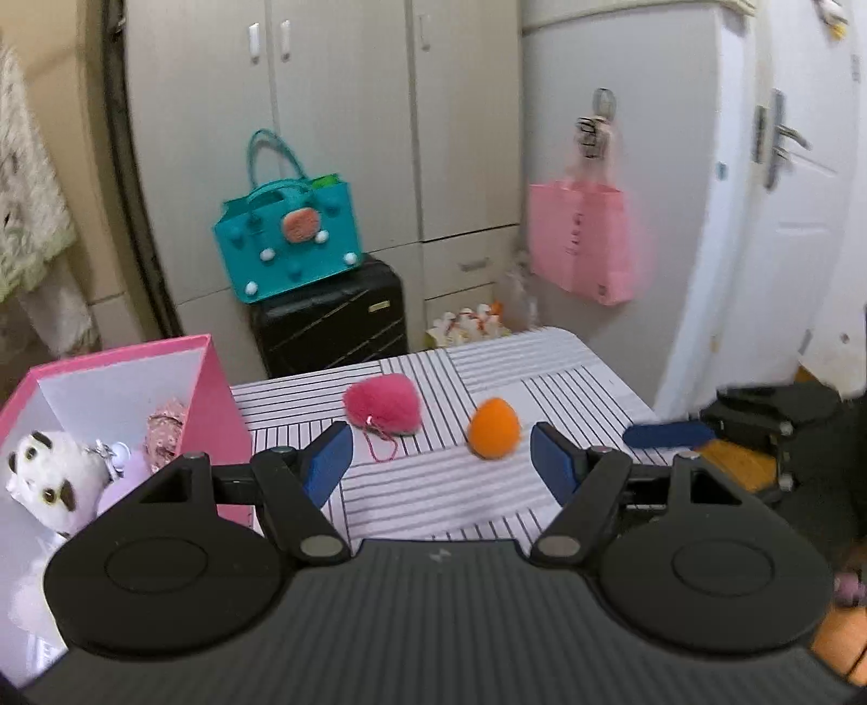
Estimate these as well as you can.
Q1. If the image were mistakenly rotated 180 degrees, which side of centre would the pink box near 217,391 land on, right or left?
A1. Right.

Q2. To centre the pink box near 217,391 in the frame, would a right or left pan of the camera help?
A2. Left.

